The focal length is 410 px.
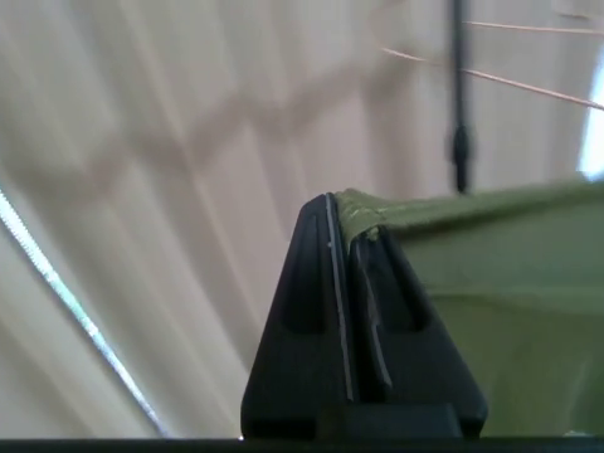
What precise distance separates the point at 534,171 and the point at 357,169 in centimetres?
60.1

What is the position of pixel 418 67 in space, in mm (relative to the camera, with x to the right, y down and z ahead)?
(230, -315, 808)

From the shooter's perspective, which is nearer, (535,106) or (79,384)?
(79,384)

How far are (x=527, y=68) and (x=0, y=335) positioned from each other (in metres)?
1.20

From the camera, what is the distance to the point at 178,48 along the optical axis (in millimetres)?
606

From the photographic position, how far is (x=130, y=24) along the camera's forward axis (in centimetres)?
57.7

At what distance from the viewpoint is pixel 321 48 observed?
0.70 m

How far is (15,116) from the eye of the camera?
1.819ft

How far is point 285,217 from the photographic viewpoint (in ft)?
2.61

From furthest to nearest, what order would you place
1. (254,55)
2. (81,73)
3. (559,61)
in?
(559,61) > (254,55) > (81,73)

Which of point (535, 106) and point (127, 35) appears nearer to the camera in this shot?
point (127, 35)

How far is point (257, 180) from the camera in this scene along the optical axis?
0.73 m

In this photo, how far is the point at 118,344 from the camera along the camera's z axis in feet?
2.47

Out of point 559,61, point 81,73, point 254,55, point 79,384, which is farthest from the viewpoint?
point 559,61

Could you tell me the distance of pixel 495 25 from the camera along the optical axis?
85.5 centimetres

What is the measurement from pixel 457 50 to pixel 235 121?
0.35 meters

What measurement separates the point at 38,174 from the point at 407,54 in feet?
2.16

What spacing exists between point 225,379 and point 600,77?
4.020 ft

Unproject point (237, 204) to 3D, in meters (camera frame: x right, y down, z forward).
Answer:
(-0.118, -0.040, 0.747)

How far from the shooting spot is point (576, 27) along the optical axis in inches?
38.21

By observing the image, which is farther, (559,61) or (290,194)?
(559,61)

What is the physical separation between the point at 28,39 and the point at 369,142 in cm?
56.2

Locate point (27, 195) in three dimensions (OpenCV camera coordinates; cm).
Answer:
(-39.0, -4.4, 58.3)
